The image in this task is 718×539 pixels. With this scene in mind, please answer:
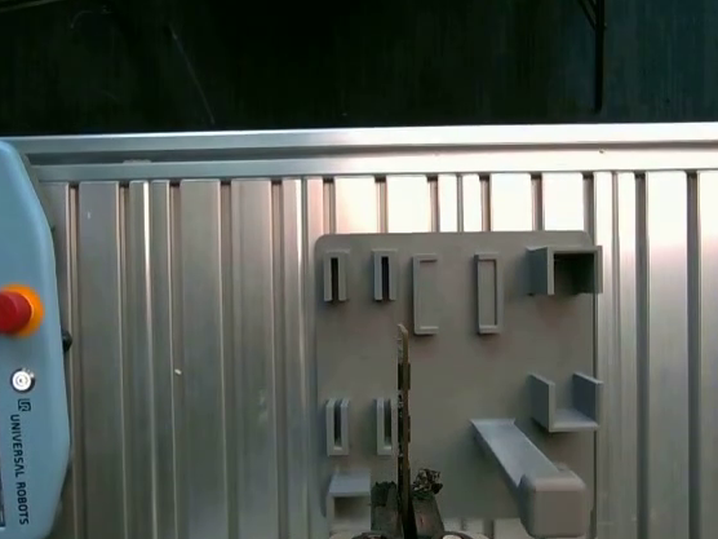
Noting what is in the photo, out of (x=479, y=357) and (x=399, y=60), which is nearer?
(x=479, y=357)

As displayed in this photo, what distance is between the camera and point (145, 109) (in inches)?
49.03

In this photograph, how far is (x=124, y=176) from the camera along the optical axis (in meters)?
0.40

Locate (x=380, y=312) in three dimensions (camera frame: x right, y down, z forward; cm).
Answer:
(1.6, 3.2, 38.1)

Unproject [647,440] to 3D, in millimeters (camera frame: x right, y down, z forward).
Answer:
(219, 129, 376)

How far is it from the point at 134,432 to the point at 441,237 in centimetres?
27.7

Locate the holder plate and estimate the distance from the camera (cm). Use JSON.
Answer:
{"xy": [456, 389], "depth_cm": 37.8}

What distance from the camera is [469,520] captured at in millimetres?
380

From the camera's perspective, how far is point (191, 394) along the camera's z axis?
1.278 ft

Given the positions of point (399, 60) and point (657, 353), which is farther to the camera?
point (399, 60)

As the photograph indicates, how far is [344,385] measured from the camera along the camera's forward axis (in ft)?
1.25

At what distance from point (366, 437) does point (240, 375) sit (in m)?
0.11

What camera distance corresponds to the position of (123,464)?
15.35 inches

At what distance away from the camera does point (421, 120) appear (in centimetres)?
122.6

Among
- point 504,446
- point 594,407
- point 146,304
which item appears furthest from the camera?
point 146,304

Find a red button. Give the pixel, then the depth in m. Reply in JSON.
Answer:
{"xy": [7, 310], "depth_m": 0.341}

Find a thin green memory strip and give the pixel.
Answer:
[404,389]

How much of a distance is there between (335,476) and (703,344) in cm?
29.4

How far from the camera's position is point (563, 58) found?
4.015 feet

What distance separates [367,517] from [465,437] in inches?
3.63
